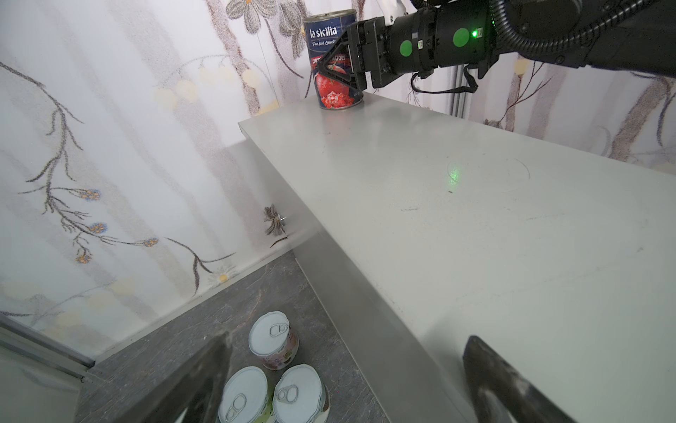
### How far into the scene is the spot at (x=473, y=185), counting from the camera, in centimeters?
I'd say 18.4 cm.

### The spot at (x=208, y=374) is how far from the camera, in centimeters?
I'd estimate 8.0 cm.

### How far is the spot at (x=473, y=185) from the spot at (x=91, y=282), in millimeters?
Looks like 686 mm.

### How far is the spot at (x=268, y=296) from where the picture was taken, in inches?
Roughly 21.8 in from the viewpoint.

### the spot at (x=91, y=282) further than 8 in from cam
Yes.

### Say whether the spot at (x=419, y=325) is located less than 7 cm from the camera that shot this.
No.

